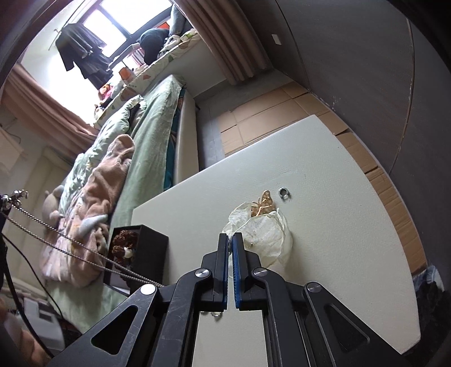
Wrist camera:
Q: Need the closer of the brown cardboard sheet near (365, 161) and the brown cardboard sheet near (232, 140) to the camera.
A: the brown cardboard sheet near (365, 161)
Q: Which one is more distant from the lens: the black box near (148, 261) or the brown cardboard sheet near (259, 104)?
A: the brown cardboard sheet
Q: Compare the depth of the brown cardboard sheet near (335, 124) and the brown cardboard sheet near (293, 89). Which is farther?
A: the brown cardboard sheet near (293, 89)
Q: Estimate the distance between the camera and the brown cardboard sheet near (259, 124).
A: 98.0 cm
